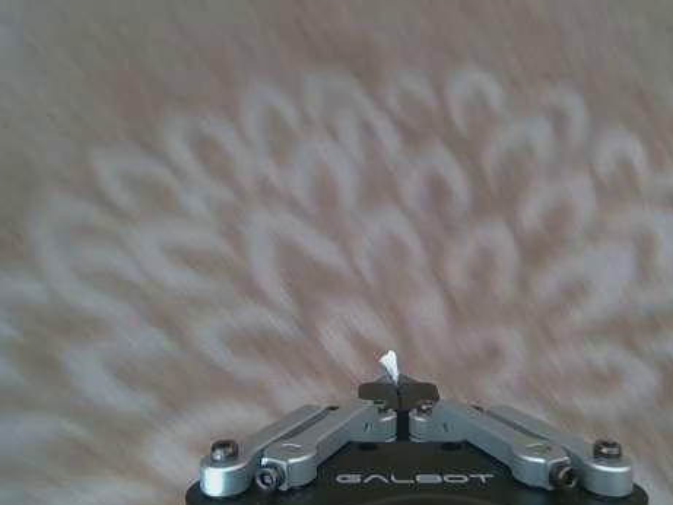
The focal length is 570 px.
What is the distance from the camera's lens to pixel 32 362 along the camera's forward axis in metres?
0.261

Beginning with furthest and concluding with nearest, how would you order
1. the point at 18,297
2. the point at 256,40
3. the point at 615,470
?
the point at 256,40 > the point at 18,297 > the point at 615,470

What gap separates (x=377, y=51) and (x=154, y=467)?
0.282 m

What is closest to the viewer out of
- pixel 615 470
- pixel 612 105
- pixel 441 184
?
pixel 615 470

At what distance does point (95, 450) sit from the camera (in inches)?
9.42

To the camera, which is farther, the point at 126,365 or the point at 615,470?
the point at 126,365

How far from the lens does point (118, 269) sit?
0.288m

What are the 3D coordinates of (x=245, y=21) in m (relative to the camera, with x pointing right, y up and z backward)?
(-0.061, 0.159, -0.397)

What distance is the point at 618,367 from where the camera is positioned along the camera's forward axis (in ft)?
0.839

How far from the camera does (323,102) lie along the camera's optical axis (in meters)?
0.353

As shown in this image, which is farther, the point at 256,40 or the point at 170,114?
the point at 256,40

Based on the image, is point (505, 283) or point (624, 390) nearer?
point (624, 390)

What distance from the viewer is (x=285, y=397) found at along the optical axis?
0.252m

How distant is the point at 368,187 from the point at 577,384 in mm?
147

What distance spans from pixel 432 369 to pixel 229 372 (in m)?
0.091

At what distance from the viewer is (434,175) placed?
1.052ft

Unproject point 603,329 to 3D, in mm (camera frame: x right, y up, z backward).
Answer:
(128, -37, -267)

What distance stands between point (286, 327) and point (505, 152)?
165 millimetres

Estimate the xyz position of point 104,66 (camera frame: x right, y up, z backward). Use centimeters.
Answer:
(-14.7, 11.8, -37.2)

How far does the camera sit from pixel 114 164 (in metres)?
0.326

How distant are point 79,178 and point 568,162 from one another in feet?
0.902

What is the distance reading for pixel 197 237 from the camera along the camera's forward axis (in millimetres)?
299

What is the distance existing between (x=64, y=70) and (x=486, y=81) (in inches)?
10.51
